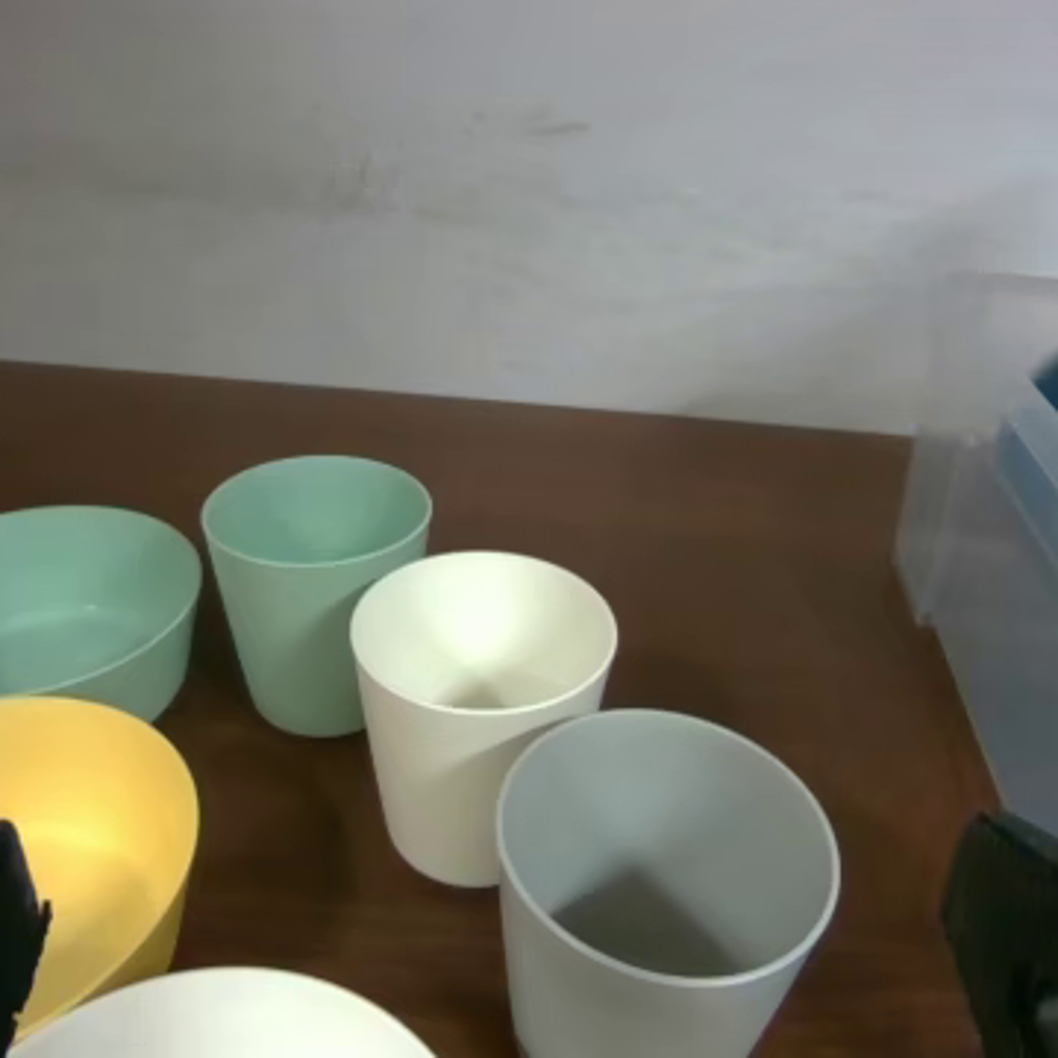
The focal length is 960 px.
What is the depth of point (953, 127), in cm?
52.1
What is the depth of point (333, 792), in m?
0.331
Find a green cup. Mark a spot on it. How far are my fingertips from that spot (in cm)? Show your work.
Where the fingertips would meet: pixel (494, 869), depth ≈ 9.5 cm
Green cup: pixel (312, 524), depth ≈ 37.2 cm
Forward = object depth − fingertip depth = 37.2 − 9.5 = 27.7 cm
Right of the fingertips ≈ -7.3 cm
Down from the fingertips ≈ -3.6 cm
Straight-line distance = √(forward² + right² + down²) = √(27.7² + (-7.3)² + (-3.6)²) = 28.9 cm
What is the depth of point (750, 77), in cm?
52.1
